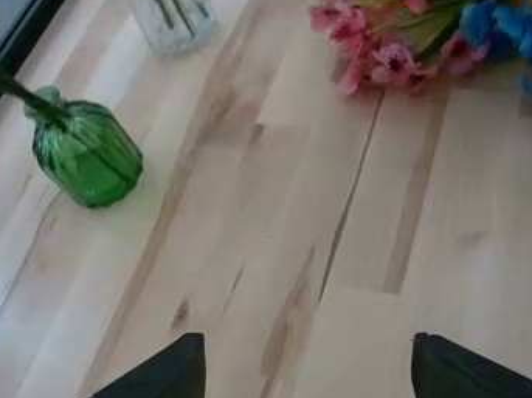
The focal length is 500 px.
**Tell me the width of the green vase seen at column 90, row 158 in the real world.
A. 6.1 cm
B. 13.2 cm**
A

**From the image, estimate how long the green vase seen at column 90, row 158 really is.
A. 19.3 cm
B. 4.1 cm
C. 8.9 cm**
C

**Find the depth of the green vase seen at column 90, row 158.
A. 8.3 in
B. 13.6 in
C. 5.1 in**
B

